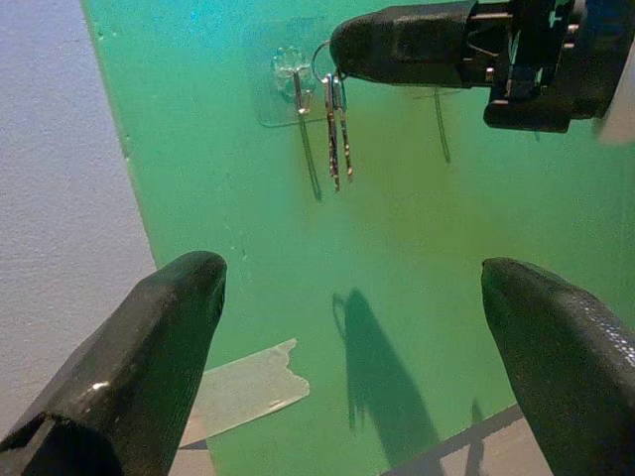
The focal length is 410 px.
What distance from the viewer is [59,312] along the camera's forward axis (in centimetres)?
19.6

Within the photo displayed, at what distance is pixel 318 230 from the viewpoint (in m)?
0.231

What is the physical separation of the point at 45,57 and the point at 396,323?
0.787ft

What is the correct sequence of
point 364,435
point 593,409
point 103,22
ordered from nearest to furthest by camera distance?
point 593,409 < point 103,22 < point 364,435

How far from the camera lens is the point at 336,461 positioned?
0.278 metres

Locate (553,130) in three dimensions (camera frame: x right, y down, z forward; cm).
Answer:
(7.6, -3.7, 13.0)

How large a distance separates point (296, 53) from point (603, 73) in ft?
0.464

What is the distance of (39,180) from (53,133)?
0.023m

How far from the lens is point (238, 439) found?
24.2 centimetres

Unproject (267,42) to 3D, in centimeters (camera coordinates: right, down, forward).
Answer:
(-2.7, -10.1, 20.1)

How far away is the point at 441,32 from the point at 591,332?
0.362 feet

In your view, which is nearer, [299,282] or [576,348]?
[576,348]

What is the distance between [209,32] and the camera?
7.49 inches

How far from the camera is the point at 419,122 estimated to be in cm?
24.4

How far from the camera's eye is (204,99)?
7.61 inches

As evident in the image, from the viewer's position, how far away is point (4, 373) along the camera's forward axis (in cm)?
19.2

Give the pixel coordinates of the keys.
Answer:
(334, 134)

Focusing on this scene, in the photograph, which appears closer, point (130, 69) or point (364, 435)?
point (130, 69)
